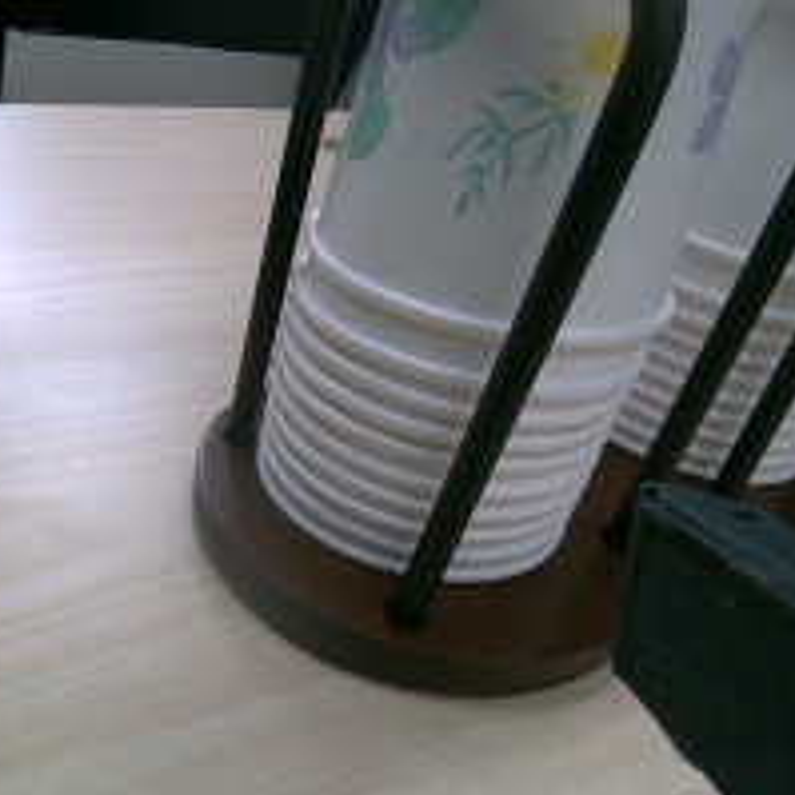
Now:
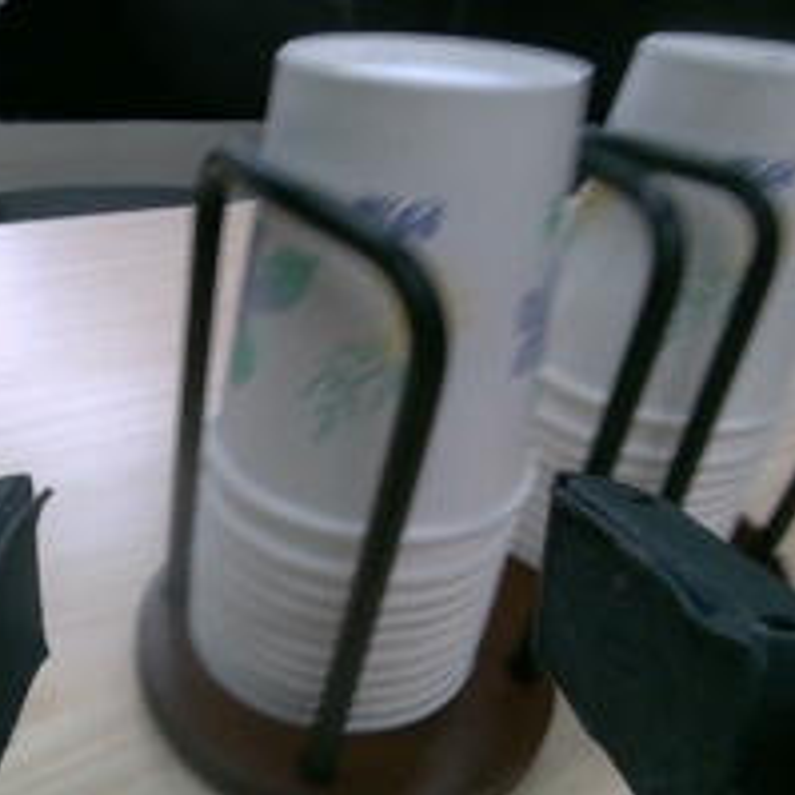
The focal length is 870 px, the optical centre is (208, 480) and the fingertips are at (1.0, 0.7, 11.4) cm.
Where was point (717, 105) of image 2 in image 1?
out of view
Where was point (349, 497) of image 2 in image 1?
[493, 285]
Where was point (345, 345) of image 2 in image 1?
[511, 88]
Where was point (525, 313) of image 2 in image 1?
[721, 70]
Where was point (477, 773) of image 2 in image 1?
[572, 636]
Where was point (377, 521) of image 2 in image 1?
[524, 316]
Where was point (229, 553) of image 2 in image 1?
[327, 364]
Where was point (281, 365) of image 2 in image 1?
[423, 122]
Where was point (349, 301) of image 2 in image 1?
[524, 30]
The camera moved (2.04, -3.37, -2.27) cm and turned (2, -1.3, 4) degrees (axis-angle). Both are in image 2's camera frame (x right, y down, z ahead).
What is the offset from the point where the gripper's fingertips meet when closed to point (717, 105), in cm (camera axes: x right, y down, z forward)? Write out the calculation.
In image 1: out of view, so can't triangulate
Estimated depth ≈ 18.7 cm
Right of the camera ≈ 11.1 cm
Down from the camera ≈ -8.2 cm
Offset = (right, down, depth) − fingertips = (11.1, -8.2, 18.7) − (1.0, 0.7, 11.4) = (10.1, -8.9, 7.3) cm
Would the fingertips close on that exact spot? no
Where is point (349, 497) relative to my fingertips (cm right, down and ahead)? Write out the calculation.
In image 1: (493, 285)
Lens distortion: small
Corrected for the turn = (493, 285) rotated by (-2, 1.3, -4) degrees = (499, 295)
Parallax in y = 295 − 497 = -202 px
Pixels from centre = 295 − 480 = -185 px
Depth = (focal length × move down − pixels from centre × move ahead) / parallax = (870 × (-3.37) − (-185) × (-2.27)) / (-202) = (-2931.9 − 419.95) / (-202) = -3351.85 / (-202) = 16.6 cm
Right of the camera = (x − centre x) × depth / focal length = (349 − 208) × 16.6 / 870 = 2.7 cm
Down from the camera = (y − centre y) × depth / focal length = (497 − 480) × 16.6 / 870 = 0.3 cm
Offset = (right, down, depth) − fingertips = (2.7, 0.3, 16.6) − (1.0, 0.7, 11.4) = (1.7, -0.4, 5.2) cm
Would the fingertips close on that exact spot? no
